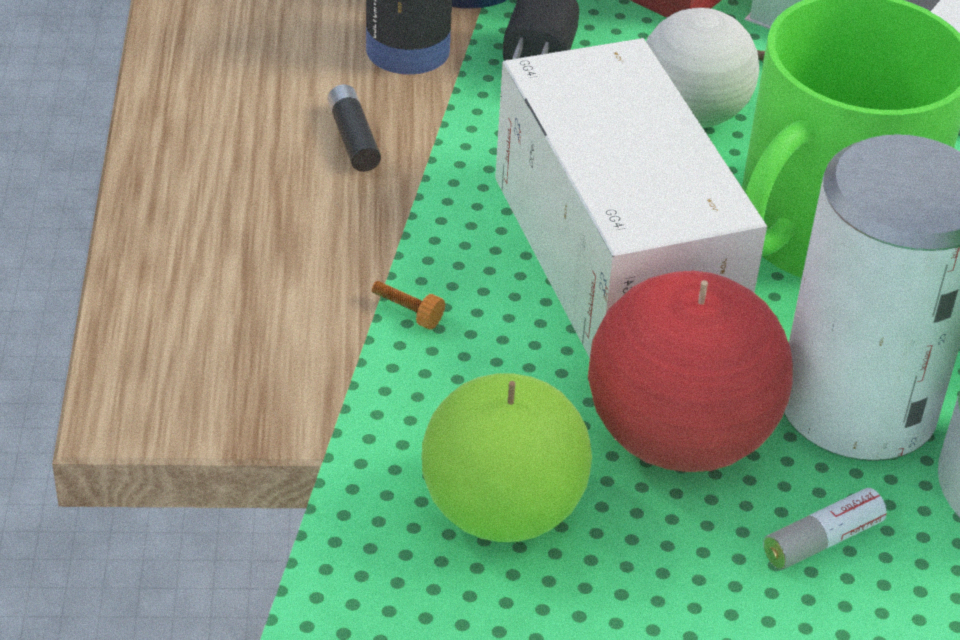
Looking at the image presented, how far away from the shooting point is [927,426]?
80.6 centimetres

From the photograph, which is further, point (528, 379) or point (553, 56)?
point (553, 56)

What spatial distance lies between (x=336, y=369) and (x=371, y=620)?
13.3 cm

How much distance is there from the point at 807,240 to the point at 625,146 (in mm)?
96

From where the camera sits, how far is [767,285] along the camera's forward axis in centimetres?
88.7

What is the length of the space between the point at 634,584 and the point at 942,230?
6.90 inches

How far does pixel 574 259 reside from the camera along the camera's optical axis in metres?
0.842

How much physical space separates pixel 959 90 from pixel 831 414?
0.500ft

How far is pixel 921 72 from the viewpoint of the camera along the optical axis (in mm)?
895

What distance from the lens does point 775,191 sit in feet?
2.869

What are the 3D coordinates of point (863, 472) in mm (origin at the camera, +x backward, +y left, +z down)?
(-808, -155, 62)

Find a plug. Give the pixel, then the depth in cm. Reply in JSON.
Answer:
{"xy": [540, 28], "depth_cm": 97.0}

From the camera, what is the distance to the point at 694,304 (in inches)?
30.16

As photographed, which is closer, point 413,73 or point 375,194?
point 375,194

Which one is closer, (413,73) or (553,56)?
(553,56)

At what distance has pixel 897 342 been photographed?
0.761 metres

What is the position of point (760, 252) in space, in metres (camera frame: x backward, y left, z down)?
(-0.821, -0.115, -0.028)

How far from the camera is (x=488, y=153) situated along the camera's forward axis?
946 millimetres

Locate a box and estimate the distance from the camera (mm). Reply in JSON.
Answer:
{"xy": [616, 179], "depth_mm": 828}
